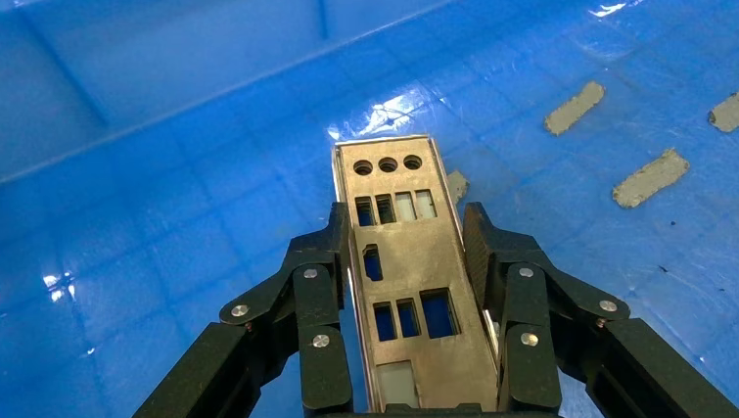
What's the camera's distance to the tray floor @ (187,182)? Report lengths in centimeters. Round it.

22 centimeters

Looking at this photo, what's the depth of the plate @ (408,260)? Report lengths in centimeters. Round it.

17 centimeters

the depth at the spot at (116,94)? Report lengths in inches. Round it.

8 inches

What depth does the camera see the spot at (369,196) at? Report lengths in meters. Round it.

0.18 meters

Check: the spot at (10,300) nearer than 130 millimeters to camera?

no

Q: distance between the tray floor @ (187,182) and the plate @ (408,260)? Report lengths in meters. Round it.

0.13 meters

